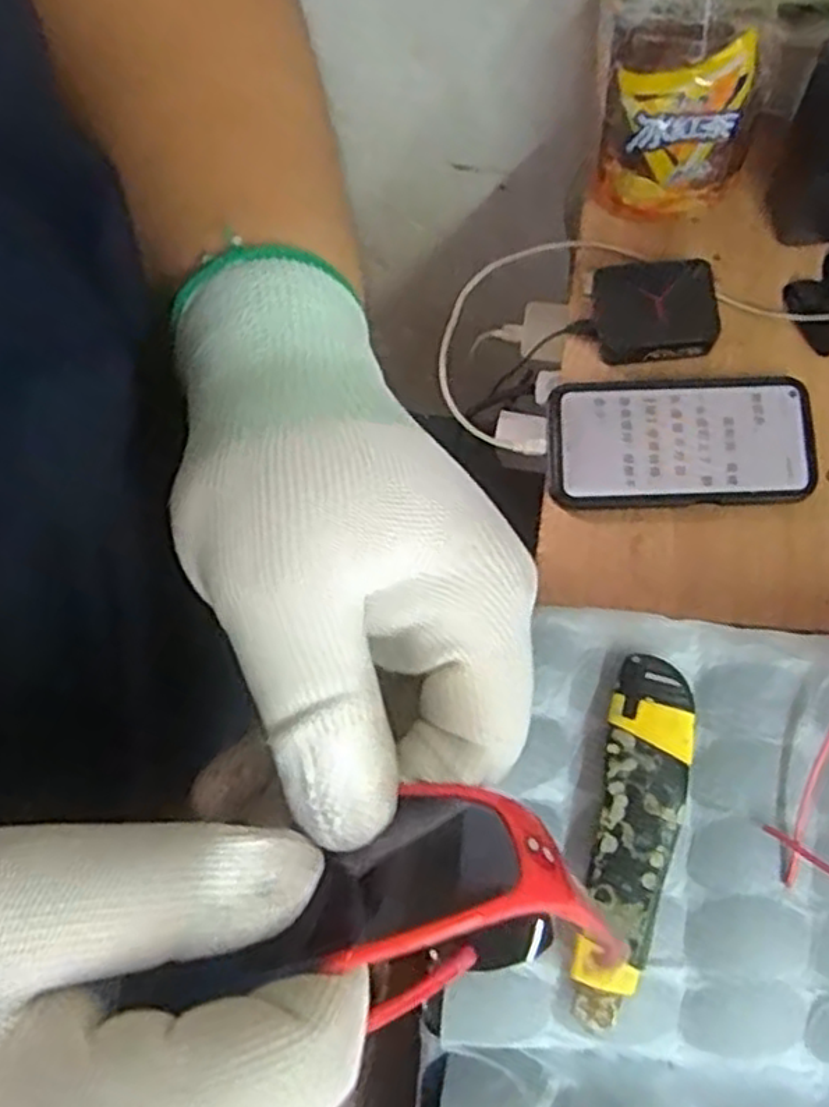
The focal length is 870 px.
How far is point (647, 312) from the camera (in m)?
0.54
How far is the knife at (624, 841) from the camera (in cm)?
38.8
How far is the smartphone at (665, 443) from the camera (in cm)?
54.7
